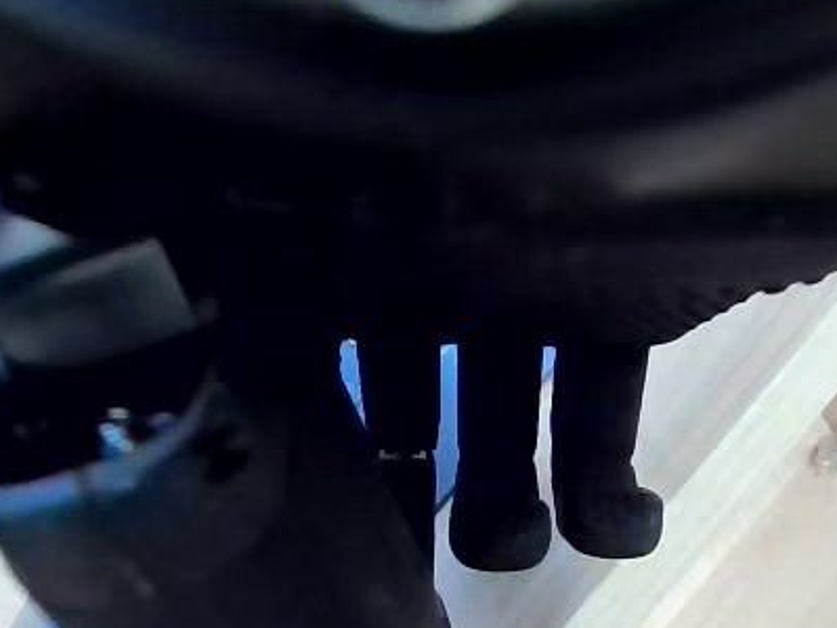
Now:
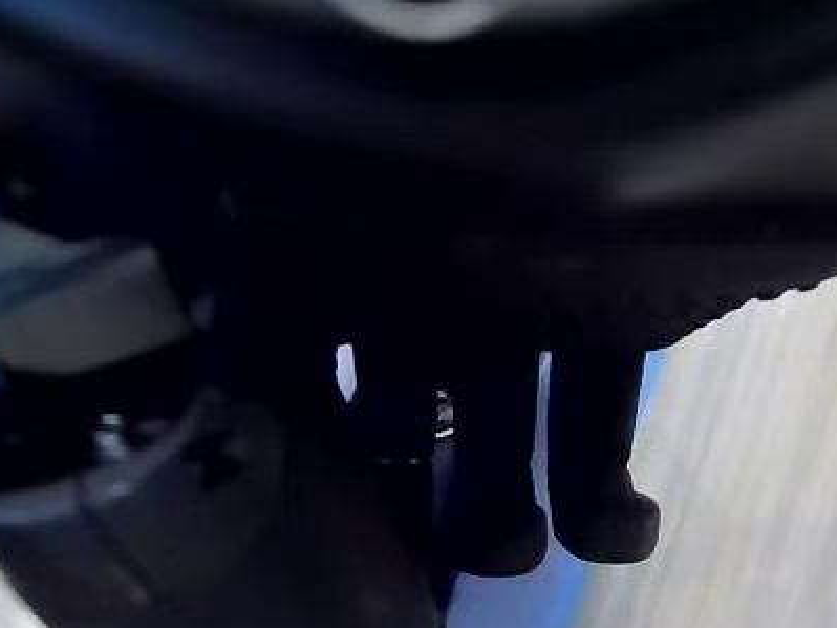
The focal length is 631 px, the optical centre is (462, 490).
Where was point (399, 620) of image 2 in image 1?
on the gripper
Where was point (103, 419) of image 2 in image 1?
on the gripper
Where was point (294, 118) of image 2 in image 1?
on the gripper
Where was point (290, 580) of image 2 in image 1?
on the gripper
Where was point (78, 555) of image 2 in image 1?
on the gripper
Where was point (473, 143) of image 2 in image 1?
on the gripper
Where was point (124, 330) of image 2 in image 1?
on the gripper
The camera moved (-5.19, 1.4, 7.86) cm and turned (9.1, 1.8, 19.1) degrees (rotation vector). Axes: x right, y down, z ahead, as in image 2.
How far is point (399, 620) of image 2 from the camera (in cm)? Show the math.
Same point in image 1: it moves with the camera, so can't triangulate
Estimated depth ≈ 7.1 cm
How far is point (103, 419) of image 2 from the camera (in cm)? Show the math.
Same point in image 1: it moves with the camera, so can't triangulate
Estimated depth ≈ 5.2 cm
